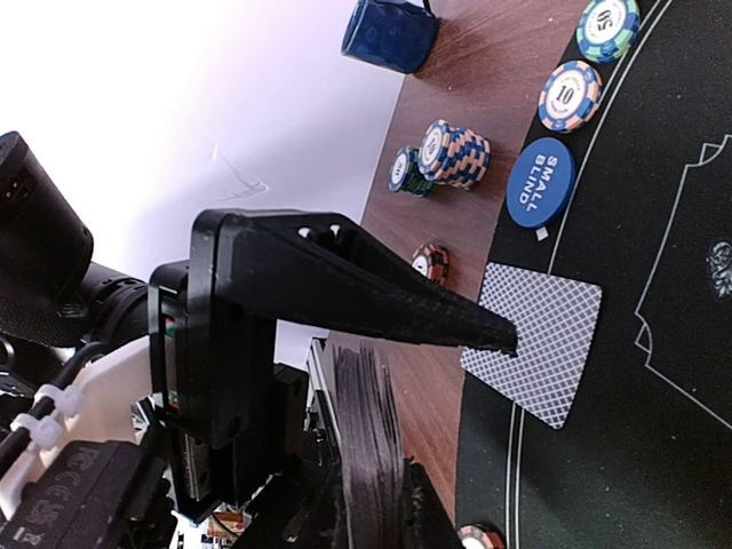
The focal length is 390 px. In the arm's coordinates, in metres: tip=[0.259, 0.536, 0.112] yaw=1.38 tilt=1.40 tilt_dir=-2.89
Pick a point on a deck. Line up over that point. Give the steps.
Deck: pixel (368, 429)
Going straight down, the gripper lands at: (378, 479)
Error right in the image ≈ 0.012 m, after correcting for the viewing angle (in raw pixels, the point is left of the landing spot)
Error up in the image ≈ 0.010 m
Image right, in the arm's axes = (cos(yaw), sin(yaw)) = (cos(1.38), sin(1.38)) = (0.190, 0.982)
Image up, in the arm's axes = (-sin(yaw), cos(yaw)) = (-0.982, 0.190)
Move = error right × image right + error up × image up = 0.012 × (0.190, 0.982) + 0.010 × (-0.982, 0.190) = (-0.008, 0.014) m
New position = tip + move = (0.259, 0.536) + (-0.008, 0.014) = (0.251, 0.550) m
Distance to move = √((-0.008)² + 0.014²) = 0.016 m
Already lined up (within 0.02 m)? 0.016 < 0.02, so yes
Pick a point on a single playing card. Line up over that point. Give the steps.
Single playing card: pixel (532, 343)
Going straight down, the gripper lands at: (378, 479)
Error right in the image ≈ -0.016 m, after correcting for the viewing angle (in raw pixels, the point is right of the landing spot)
Error up in the image ≈ 0.064 m
Image right, in the arm's axes = (cos(yaw), sin(yaw)) = (cos(1.38), sin(1.38)) = (0.190, 0.982)
Image up, in the arm's axes = (-sin(yaw), cos(yaw)) = (-0.982, 0.190)
Move = error right × image right + error up × image up = -0.016 × (0.190, 0.982) + 0.064 × (-0.982, 0.190) = (-0.066, -0.004) m
New position = tip + move = (0.259, 0.536) + (-0.066, -0.004) = (0.193, 0.532) m
Distance to move = √((-0.066)² + (-0.004)²) = 0.066 m
Already lined up (within 0.02 m)? 0.066 ≥ 0.02, so no
